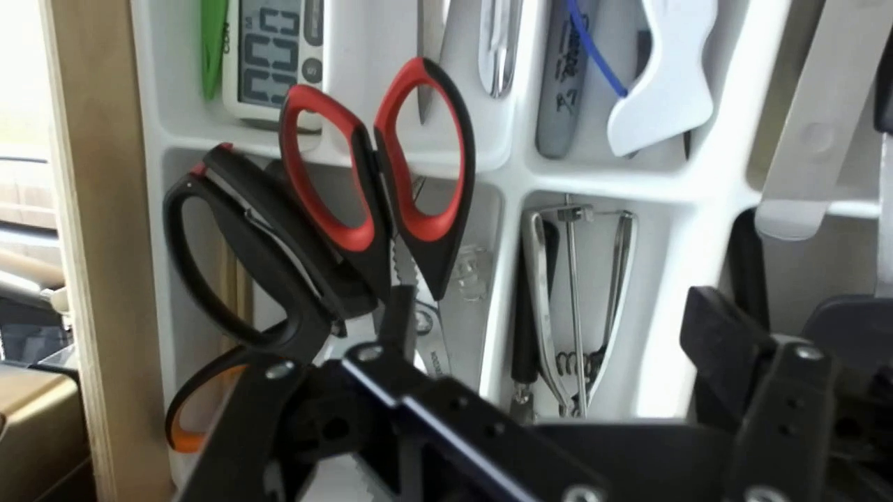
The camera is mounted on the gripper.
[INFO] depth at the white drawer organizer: 24.7 cm
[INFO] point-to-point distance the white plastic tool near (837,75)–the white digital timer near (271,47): 26.3 cm
